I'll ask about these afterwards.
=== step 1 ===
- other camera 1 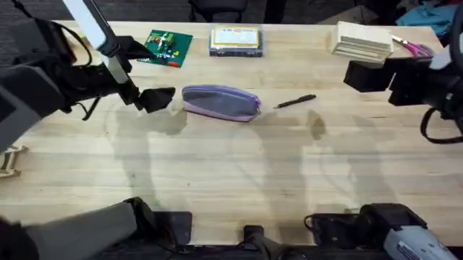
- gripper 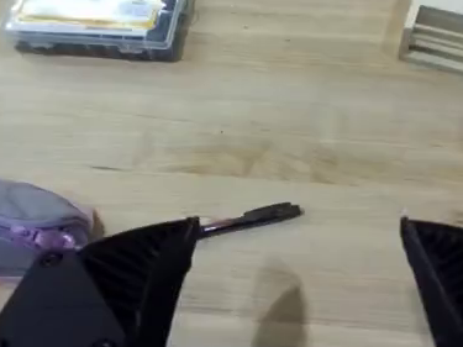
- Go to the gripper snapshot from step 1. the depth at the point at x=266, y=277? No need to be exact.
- Roughly 42cm from the viewpoint.
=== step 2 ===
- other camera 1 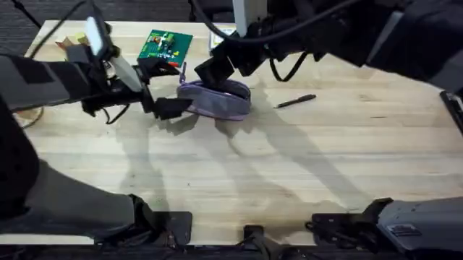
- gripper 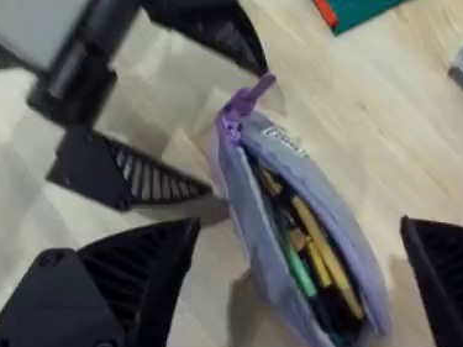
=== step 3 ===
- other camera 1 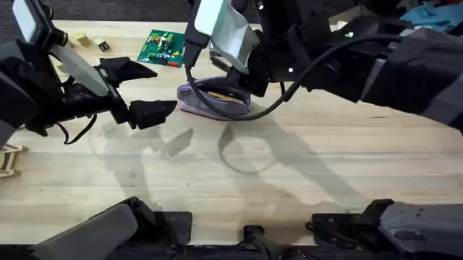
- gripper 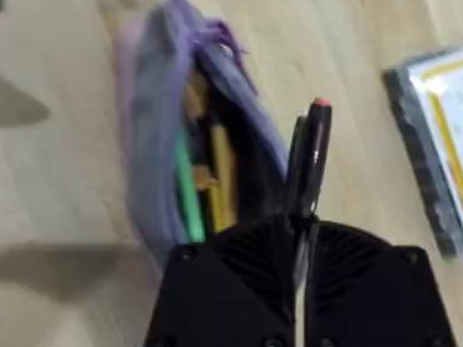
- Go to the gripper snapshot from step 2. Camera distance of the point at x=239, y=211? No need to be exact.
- The camera is 36cm from the point at x=239, y=211.
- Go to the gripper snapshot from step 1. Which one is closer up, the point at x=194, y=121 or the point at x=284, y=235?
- The point at x=284, y=235 is closest.
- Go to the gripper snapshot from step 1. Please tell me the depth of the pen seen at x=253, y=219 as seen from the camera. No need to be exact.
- Roughly 43cm from the viewpoint.
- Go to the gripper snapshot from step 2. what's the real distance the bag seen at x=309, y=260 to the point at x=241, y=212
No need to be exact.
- ~7cm
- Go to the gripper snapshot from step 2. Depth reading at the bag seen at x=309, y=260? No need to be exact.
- Approximately 36cm.
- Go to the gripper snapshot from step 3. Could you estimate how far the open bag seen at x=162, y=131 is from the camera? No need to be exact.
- I'd estimate 26cm.
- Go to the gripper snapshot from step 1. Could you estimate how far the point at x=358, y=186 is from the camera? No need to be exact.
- 44cm or so.
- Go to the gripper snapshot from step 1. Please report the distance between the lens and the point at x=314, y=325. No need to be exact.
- 39cm from the camera.
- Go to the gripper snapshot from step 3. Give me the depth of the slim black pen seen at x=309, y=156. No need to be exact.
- That's 18cm.
